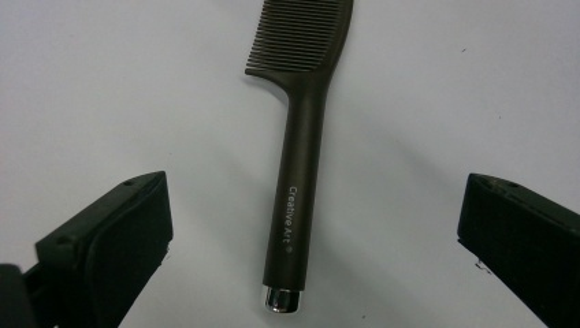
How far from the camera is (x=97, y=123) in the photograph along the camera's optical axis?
0.16 meters

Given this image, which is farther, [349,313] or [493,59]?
[493,59]

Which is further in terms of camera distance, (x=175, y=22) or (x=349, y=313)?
(x=175, y=22)

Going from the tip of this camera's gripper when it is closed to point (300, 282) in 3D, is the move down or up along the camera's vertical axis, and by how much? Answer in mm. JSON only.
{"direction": "down", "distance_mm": 44}

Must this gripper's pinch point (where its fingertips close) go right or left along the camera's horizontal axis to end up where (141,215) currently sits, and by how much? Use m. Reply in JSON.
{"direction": "left", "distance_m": 0.044}

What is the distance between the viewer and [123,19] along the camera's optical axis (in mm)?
170

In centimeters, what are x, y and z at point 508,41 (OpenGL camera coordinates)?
(13.5, 7.5, -18.2)

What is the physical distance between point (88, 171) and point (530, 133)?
0.24 meters

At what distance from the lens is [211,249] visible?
0.15 metres

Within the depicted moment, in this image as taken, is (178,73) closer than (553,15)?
Yes

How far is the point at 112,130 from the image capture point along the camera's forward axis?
0.16 metres

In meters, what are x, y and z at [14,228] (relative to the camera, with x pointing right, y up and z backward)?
(-0.134, -0.032, -0.144)

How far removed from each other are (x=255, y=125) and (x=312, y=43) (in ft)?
0.18

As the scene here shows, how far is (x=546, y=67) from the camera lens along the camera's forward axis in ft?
0.59

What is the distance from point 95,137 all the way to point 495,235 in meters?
0.18

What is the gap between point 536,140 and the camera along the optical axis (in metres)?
0.17

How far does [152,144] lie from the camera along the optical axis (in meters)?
0.16

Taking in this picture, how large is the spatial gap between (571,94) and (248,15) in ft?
0.65

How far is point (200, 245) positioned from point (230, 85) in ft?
0.28

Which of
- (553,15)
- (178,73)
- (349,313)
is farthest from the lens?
(553,15)

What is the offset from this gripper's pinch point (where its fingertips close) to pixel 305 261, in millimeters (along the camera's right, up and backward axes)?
(-2, -36, -18)

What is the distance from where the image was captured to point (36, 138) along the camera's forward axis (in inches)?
6.03

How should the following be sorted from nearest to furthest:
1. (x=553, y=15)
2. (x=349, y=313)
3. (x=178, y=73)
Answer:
1. (x=349, y=313)
2. (x=178, y=73)
3. (x=553, y=15)

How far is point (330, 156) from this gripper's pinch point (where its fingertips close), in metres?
0.05

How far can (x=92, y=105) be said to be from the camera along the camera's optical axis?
0.16m

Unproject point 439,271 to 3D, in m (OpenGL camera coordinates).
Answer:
(0.077, -0.055, -0.152)

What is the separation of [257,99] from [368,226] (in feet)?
0.30
